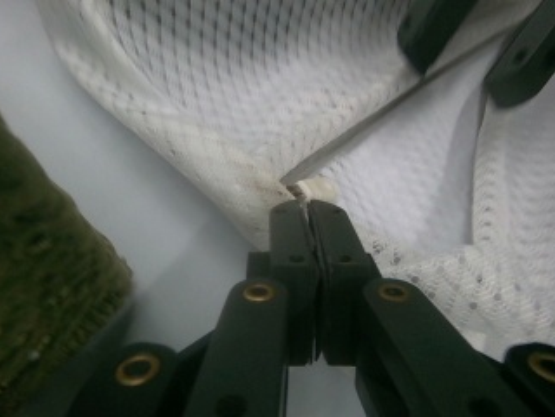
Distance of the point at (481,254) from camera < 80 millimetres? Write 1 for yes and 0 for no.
0
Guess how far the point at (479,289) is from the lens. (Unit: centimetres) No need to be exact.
Roughly 11 centimetres.
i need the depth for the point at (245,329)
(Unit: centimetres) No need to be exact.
Roughly 6 centimetres.
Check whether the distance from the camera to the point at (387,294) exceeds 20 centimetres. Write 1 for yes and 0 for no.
0
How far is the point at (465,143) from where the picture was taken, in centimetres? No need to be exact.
Roughly 17 centimetres.
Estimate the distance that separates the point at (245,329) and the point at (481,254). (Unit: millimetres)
Roughly 96 millimetres.
